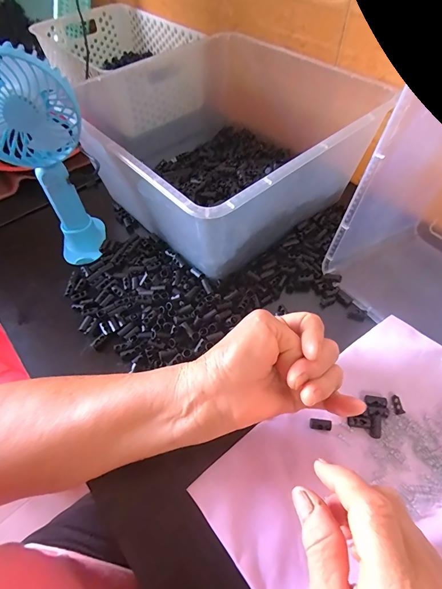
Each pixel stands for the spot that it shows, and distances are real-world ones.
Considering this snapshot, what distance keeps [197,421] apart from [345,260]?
0.261m

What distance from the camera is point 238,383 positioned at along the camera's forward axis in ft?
0.781

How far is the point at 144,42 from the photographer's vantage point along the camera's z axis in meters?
0.722

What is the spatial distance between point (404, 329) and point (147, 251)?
305mm

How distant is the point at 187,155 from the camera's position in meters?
0.541

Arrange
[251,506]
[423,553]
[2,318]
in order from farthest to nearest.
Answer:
[2,318] → [251,506] → [423,553]

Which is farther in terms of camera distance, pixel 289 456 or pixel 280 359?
pixel 289 456

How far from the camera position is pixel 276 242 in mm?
401

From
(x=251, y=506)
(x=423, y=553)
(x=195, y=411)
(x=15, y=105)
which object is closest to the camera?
(x=423, y=553)

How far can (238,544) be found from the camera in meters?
0.251

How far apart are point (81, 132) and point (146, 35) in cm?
52.7

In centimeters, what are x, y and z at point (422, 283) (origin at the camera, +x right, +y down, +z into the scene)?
(23.7, -1.2, 39.1)

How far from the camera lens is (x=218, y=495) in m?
0.269

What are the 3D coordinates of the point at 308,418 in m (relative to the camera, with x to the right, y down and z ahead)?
(0.079, 0.112, 0.301)

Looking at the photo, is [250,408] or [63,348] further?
[63,348]

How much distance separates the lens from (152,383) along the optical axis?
9.92 inches

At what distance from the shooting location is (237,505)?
0.869 feet

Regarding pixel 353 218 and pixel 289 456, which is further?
pixel 353 218

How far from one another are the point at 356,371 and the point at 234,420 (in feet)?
0.478

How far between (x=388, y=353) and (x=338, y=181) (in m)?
0.222

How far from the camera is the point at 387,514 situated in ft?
0.559

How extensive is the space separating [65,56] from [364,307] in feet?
2.648

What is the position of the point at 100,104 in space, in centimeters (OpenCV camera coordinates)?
(-18.1, -28.6, 50.2)
